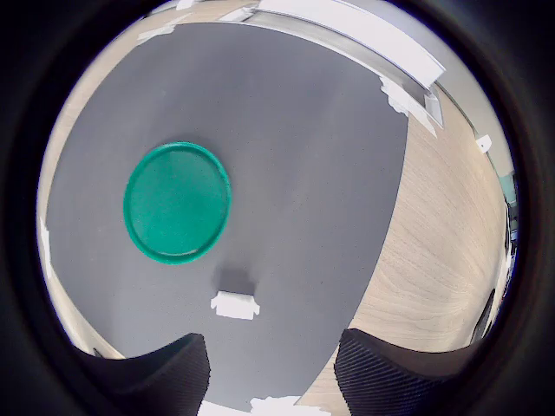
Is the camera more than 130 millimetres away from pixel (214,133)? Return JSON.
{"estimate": true}

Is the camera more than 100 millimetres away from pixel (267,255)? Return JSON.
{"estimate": true}

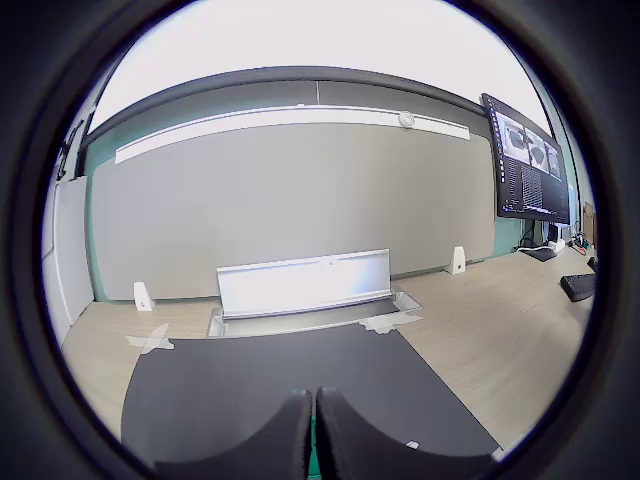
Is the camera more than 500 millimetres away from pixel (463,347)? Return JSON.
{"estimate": false}

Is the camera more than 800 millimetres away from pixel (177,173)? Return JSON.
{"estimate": false}

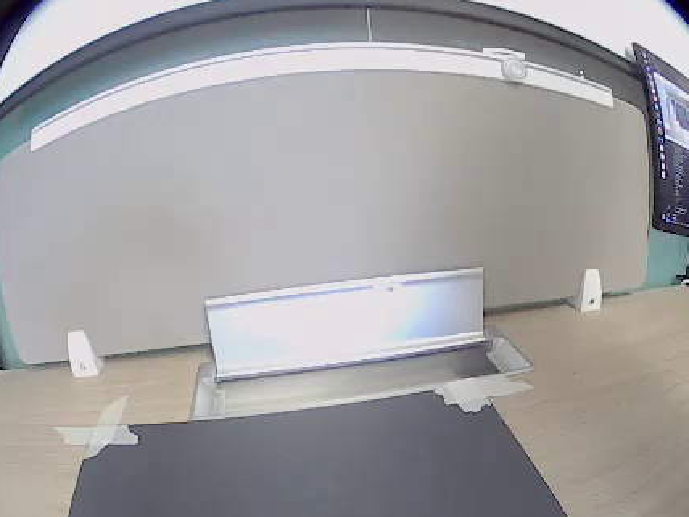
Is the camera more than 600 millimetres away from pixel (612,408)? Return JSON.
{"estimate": false}

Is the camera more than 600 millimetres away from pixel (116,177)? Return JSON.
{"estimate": false}

